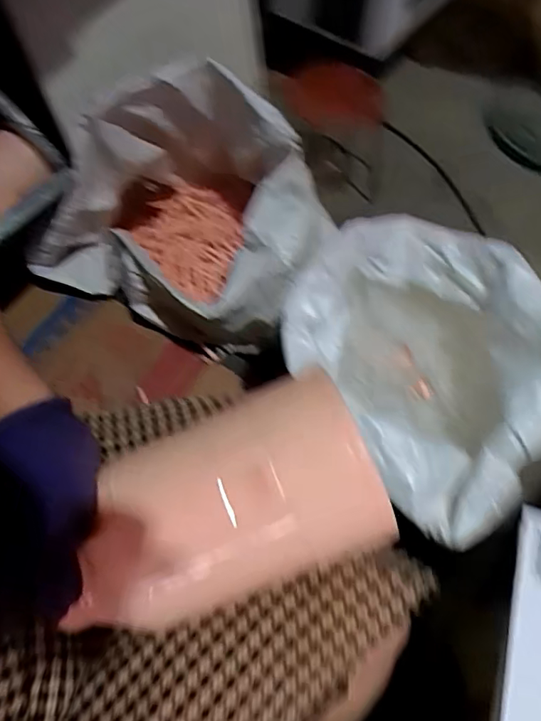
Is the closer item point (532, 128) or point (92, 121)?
point (92, 121)

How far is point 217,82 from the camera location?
0.849 m

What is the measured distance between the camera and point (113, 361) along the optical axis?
1006 mm

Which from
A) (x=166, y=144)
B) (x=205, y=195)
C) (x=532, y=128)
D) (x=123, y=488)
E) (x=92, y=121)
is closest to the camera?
(x=123, y=488)

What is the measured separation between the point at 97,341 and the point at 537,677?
0.876 meters

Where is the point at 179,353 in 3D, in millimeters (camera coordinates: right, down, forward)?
(-173, -13, 1057)

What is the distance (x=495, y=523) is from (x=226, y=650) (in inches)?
14.53

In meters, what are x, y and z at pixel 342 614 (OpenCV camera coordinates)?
(0.053, 0.188, 0.410)

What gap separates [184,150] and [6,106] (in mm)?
294

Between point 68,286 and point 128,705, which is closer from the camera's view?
point 128,705

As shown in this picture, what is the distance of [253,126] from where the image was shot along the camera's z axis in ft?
2.945

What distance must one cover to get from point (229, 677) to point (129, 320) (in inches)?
30.35

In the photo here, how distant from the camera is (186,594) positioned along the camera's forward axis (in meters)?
0.388

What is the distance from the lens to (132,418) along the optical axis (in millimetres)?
515

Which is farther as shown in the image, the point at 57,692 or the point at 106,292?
the point at 106,292

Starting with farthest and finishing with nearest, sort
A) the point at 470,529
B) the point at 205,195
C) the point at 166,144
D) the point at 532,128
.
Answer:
the point at 532,128 → the point at 205,195 → the point at 166,144 → the point at 470,529

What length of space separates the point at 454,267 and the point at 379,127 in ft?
3.016

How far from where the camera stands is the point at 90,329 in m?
1.078

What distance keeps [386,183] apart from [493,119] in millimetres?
308

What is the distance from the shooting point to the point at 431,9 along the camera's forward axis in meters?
1.491

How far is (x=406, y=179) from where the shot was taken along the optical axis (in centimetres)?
151.8

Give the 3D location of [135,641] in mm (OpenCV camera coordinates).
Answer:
(-102, 212, 418)

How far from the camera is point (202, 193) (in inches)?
44.87
